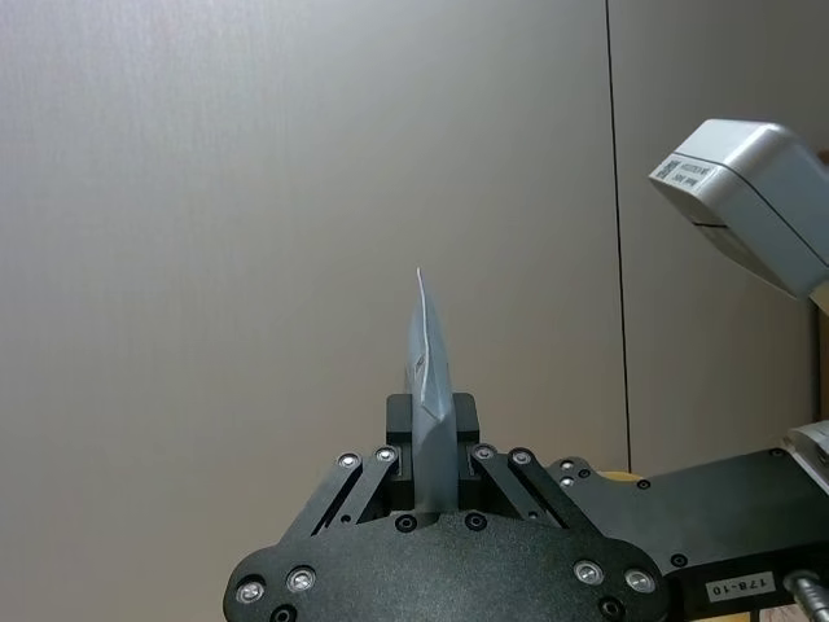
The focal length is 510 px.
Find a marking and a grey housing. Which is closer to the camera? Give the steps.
Marking: at (731, 591), depth ≈ 16.4 cm
Grey housing: at (766, 215), depth ≈ 12.3 cm
Comparison: 12.3 < 16.4
Answer: grey housing
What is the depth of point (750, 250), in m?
0.126
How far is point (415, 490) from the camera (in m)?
0.150
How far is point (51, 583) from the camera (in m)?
0.349
